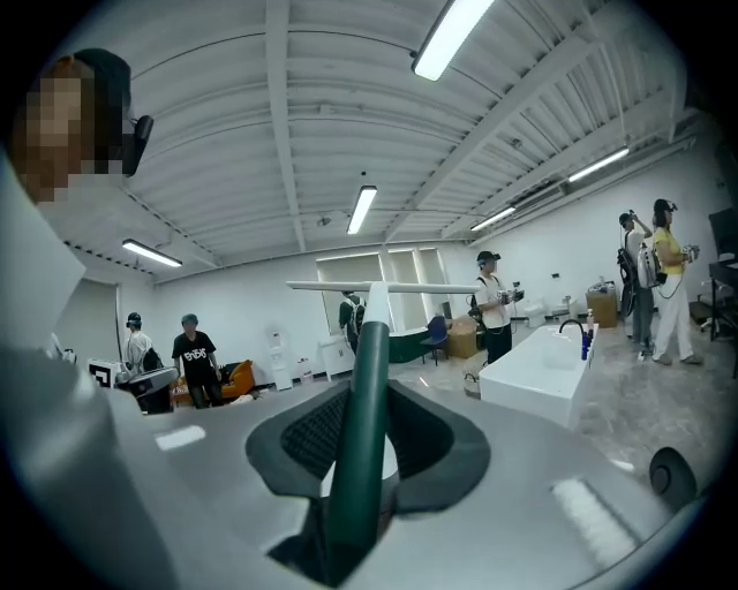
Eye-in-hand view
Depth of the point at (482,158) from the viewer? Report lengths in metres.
about 1.73m
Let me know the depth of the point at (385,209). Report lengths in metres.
about 2.66m
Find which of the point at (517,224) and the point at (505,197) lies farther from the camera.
the point at (517,224)
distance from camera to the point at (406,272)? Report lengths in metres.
about 4.42m
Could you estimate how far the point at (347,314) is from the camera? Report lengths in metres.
about 2.69m
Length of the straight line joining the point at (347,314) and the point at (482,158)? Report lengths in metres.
about 2.99m
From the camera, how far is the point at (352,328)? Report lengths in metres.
about 2.66m
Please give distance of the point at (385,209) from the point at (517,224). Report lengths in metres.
about 3.35m
